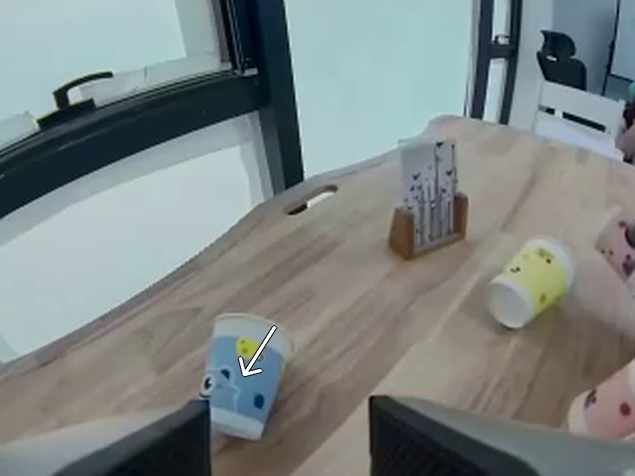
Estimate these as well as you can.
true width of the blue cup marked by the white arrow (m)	0.059
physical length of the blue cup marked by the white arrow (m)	0.089
